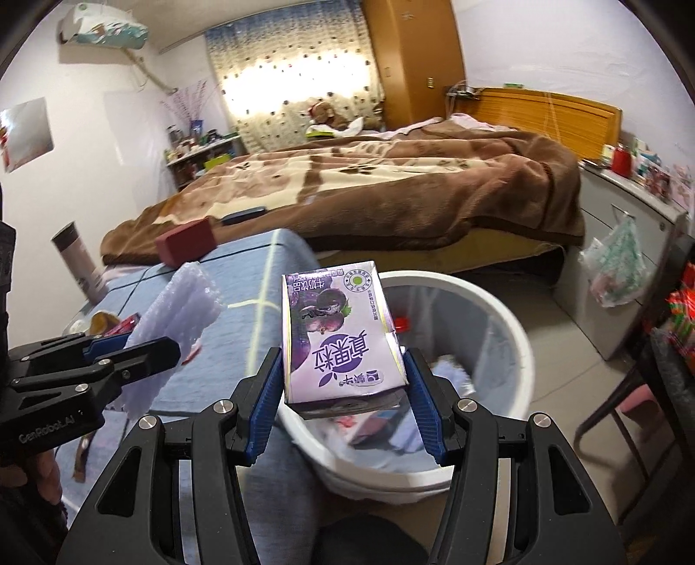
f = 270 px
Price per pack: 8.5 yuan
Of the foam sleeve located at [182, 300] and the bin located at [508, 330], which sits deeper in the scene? bin
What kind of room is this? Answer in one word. Bedroom
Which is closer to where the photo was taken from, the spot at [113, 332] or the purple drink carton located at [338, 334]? purple drink carton located at [338, 334]
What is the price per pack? The price is 8.5 yuan per pack.
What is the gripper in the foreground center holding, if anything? A purple and white carton
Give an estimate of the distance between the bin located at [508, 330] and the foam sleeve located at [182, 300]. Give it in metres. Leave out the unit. 0.268
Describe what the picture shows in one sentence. A black and blue gripper holds a purple and white carton over a white bin, with a blue cloth-covered surface to the left and a bed with a brown blanket behind.
